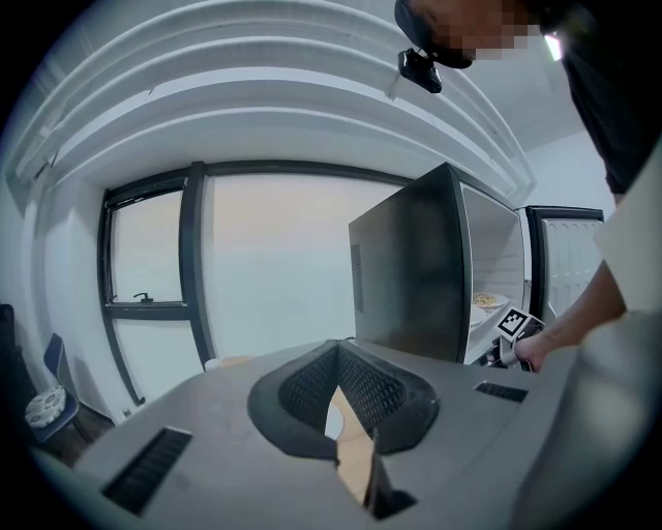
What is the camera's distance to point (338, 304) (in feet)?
3.191

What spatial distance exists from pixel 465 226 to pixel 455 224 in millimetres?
17

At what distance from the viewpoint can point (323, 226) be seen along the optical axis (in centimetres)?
96.5

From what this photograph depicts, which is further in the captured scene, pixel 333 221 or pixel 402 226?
pixel 333 221

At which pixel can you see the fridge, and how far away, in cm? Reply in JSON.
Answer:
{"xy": [423, 270], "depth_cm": 21.6}

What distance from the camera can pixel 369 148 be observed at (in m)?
0.813

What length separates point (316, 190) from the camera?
961mm

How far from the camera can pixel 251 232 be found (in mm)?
849

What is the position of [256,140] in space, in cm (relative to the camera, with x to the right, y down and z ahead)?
(-41.0, -66.6, 65.5)

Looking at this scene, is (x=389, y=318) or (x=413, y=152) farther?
(x=413, y=152)

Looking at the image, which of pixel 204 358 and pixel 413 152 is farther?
pixel 413 152

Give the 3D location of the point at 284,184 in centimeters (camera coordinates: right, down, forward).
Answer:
(-30.4, -50.8, 90.7)

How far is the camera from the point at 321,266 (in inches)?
37.43

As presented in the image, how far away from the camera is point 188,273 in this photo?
2.205 ft

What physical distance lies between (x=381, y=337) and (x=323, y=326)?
66.3cm

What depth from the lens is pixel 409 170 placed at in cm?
103.9

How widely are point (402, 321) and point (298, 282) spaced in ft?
2.385

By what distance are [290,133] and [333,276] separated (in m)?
0.850
